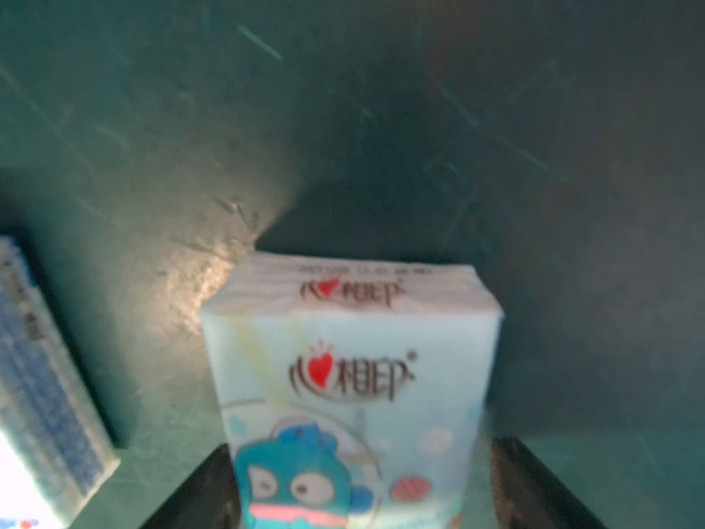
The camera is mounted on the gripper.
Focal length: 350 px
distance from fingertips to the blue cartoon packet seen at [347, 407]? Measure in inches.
1.6 in
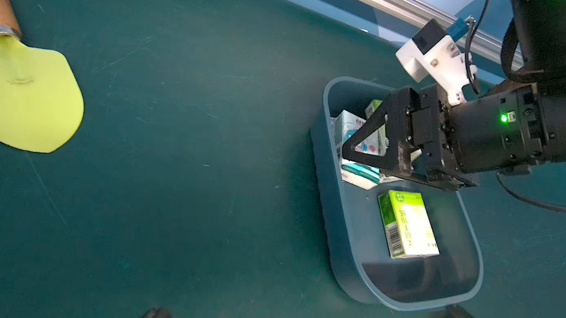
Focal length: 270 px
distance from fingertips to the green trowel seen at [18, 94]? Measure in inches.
11.4 in
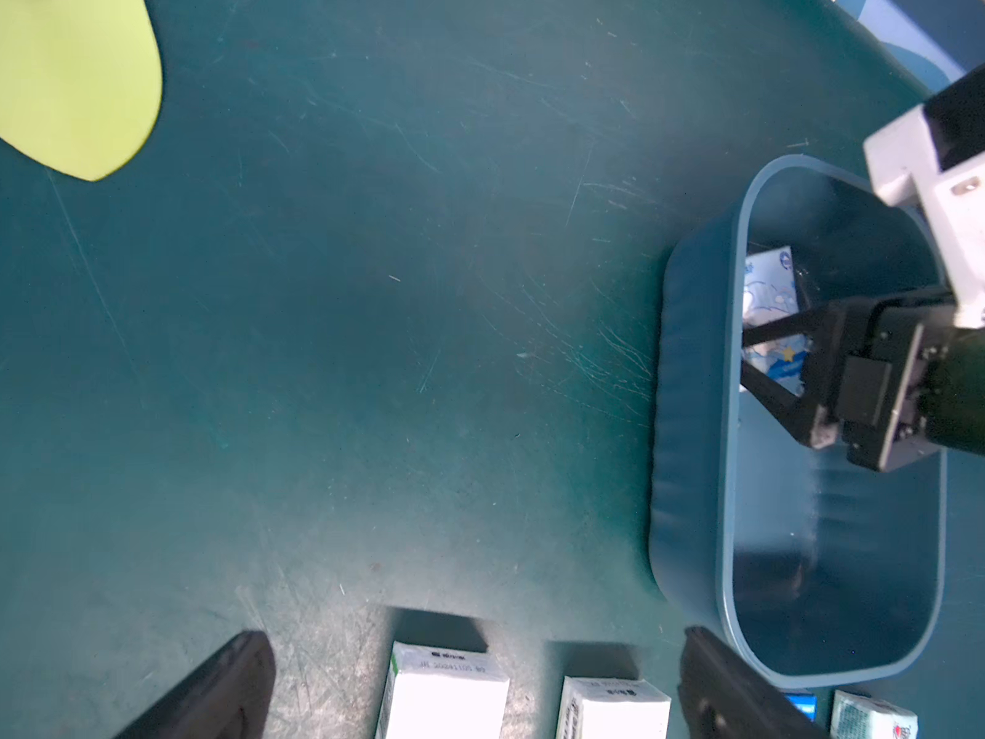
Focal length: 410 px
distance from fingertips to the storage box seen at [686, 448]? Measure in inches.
6.4 in
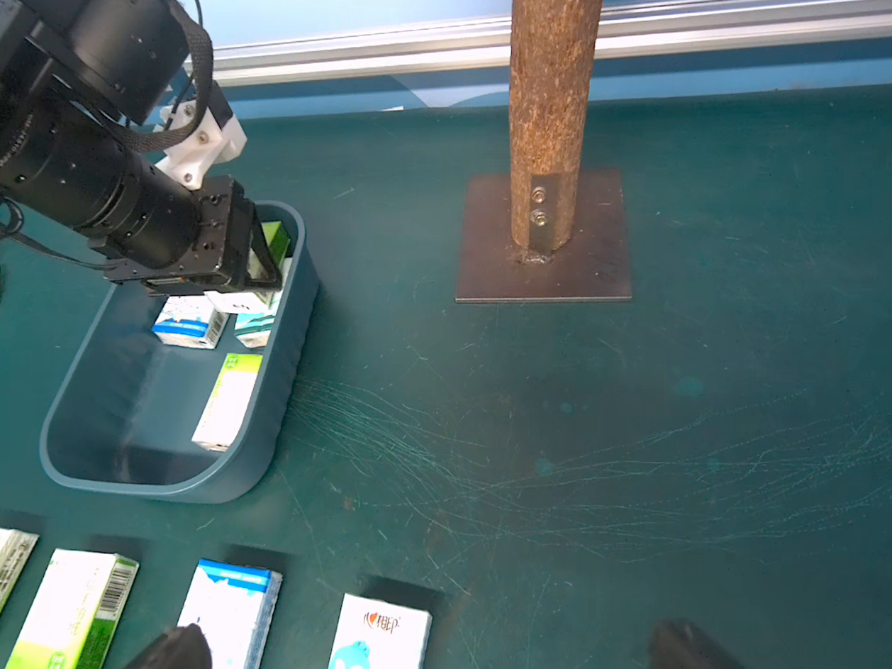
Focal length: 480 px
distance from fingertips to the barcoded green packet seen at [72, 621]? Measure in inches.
13.2 in
